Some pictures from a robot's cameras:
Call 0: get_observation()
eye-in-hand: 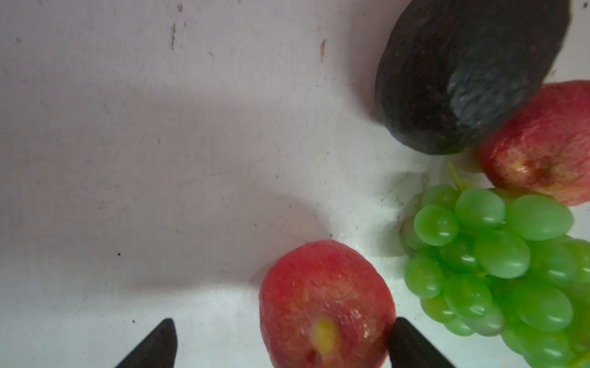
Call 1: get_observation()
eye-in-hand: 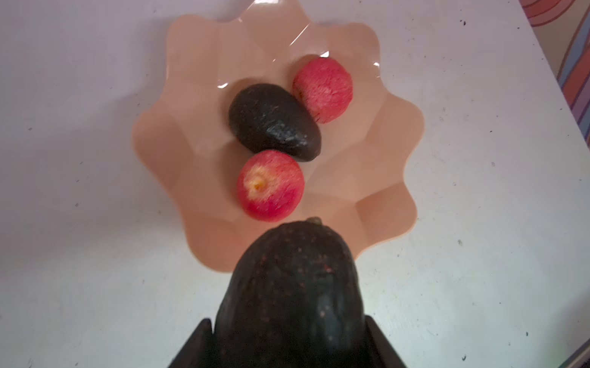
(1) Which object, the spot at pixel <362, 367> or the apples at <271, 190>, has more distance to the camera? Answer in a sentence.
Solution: Comparing the apples at <271, 190> and the spot at pixel <362, 367>, the more distant object is the apples at <271, 190>.
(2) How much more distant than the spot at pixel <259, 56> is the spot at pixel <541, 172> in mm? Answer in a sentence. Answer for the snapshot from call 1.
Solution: Relative to the camera, the spot at pixel <541, 172> is deeper than the spot at pixel <259, 56> by 141 millimeters.
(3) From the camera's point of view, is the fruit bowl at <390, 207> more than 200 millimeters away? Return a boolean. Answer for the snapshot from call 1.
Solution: true
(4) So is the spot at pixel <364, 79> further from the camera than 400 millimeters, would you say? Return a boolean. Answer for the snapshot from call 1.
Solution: false
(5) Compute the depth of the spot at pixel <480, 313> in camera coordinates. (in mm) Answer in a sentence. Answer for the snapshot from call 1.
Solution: From the lens, the spot at pixel <480, 313> is about 317 millimeters away.
